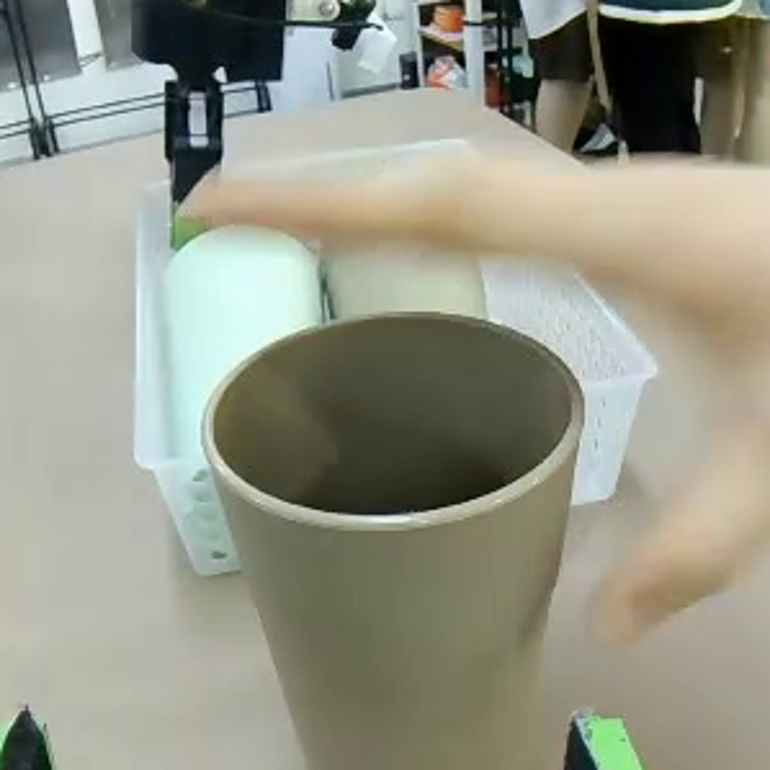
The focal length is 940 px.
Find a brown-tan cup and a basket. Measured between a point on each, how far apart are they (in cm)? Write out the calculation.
Brown-tan cup: pixel (390, 454), depth: about 25.4 cm
Basket: pixel (601, 333), depth: about 40.0 cm
Offset across the image: about 12.2 cm
Depth offset = 40.0 - 25.4 = 14.6 cm
Straight-line distance = sqrt(offset across the image^2 + depth offset^2) = sqrt(12.2^2 + 14.6^2) = 19.0 cm
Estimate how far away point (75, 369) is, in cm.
57.1
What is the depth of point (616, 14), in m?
1.647
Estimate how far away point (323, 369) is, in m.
0.240
